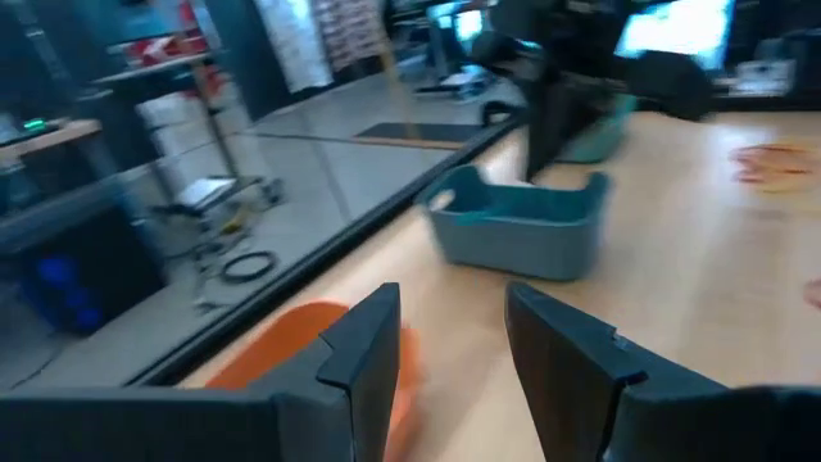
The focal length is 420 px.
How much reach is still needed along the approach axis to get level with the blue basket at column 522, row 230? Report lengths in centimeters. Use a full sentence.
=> In the gripper's forward direction, the gap from the tips to the blue basket at column 522, row 230 measures 20.0 cm.
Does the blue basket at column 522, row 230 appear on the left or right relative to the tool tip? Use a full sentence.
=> Relative to the gripper, the blue basket at column 522, row 230 is on the right.
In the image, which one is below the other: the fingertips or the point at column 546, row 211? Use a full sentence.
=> The fingertips appear below the point at column 546, row 211 in the image.
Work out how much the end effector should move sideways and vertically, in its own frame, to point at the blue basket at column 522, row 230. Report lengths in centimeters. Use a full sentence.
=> The in-plane displacement from the gripper axis to the blue basket at column 522, row 230 amounts to 7.1 cm to the right and 4.8 cm down.
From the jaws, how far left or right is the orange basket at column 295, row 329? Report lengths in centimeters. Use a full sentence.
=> Measured left/right from the fingertips, the orange basket at column 295, row 329 sits 8.8 cm to the left.
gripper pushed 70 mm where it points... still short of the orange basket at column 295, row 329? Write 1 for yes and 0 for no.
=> 1
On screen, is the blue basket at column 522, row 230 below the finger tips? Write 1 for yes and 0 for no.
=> 0.
